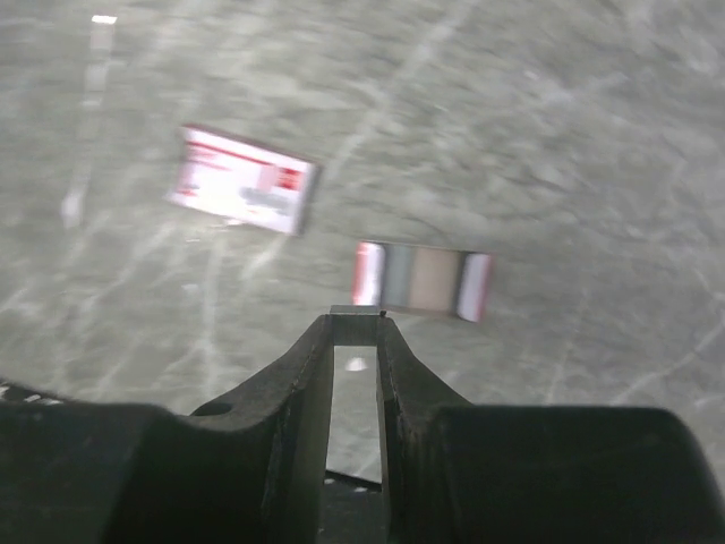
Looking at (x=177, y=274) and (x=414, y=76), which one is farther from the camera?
(x=177, y=274)

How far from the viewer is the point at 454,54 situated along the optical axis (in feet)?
0.729

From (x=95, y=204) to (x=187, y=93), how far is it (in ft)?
0.258

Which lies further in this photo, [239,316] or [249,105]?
[239,316]

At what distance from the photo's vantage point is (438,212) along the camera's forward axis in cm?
24.0

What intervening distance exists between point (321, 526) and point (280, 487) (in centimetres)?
25.4

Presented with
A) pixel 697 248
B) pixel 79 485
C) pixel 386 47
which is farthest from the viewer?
pixel 697 248

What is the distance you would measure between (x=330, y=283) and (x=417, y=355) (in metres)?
0.066

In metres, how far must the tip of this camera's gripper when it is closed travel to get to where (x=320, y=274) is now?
0.102

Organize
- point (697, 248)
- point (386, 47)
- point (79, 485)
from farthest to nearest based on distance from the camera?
point (697, 248) → point (386, 47) → point (79, 485)

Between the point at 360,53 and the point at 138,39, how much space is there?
11.1 centimetres

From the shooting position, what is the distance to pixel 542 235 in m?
0.243

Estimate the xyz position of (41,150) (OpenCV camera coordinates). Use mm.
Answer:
(-173, -63, 232)

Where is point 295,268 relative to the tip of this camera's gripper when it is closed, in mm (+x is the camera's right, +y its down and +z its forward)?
(-36, -19, 97)

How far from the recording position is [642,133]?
0.231 m

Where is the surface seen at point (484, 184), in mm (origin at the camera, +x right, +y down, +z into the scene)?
(60, -45, 236)

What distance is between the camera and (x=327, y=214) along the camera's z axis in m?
0.240

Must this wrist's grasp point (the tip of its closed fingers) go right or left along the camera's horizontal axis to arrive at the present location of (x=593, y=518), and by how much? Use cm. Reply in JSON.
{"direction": "right", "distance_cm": 2.0}

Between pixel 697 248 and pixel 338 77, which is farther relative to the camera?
pixel 697 248

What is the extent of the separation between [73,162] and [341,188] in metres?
0.143

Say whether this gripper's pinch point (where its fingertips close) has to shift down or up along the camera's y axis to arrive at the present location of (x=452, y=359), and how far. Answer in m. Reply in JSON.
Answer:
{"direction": "down", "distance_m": 0.034}

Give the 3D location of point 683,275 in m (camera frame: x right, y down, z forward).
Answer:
(0.176, 0.004, 0.248)

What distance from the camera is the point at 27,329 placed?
25.5 cm

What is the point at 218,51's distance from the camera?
0.727ft

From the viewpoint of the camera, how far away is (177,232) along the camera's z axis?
242 mm

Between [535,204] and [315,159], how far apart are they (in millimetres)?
120

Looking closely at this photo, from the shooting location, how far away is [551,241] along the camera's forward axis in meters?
0.244
